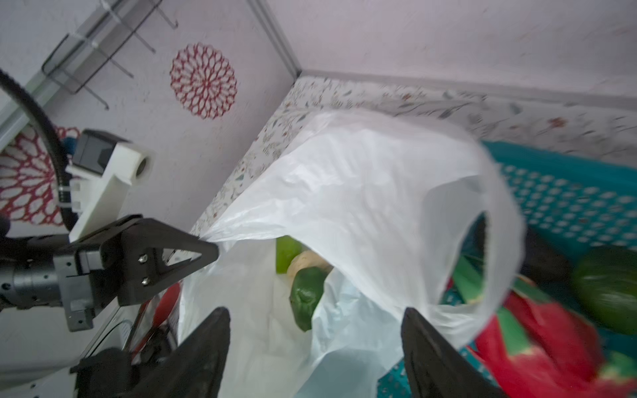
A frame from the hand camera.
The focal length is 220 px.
**Question:** I need the distance from the fingertips to the green oval fruit at (306, 293). [millimetres] A rough figure will do. Write numbers in words.
**Answer:** One hundred ninety-eight millimetres.

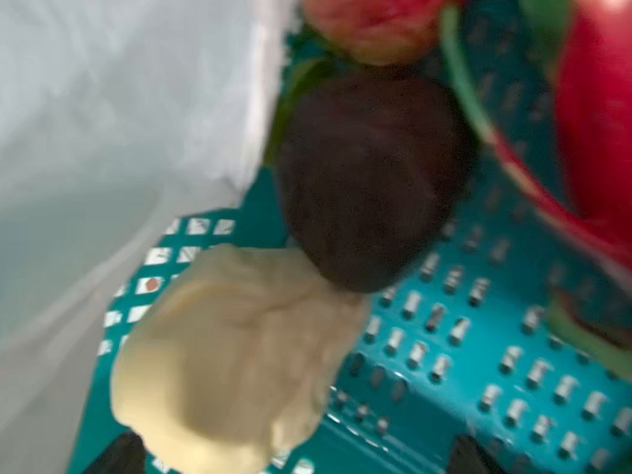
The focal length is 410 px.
**Question:** I need the distance from the fingertips to the dark green fruit. [millimetres] A rough figure will do. Write numbers in words.
**Answer:** Sixty-eight millimetres.

